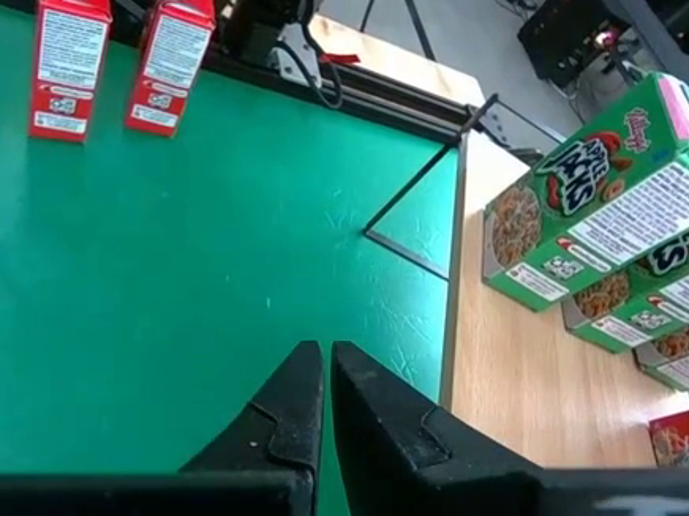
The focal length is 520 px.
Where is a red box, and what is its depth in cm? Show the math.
Pixel: (54, 86)
Endpoints: (34, 66), (100, 71)
Span in pixels = sqrt((100 - 34)^2 + (71 - 66)^2) = 66 px
Real span: about 4.2 cm
Depth = focal length * real span / span in pixels = 520 * 4.2 / 66 = 33.1 cm
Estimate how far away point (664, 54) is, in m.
2.82
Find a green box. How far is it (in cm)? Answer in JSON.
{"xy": [636, 179], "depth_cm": 23.5}
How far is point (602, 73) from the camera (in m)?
3.40
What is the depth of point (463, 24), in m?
3.14
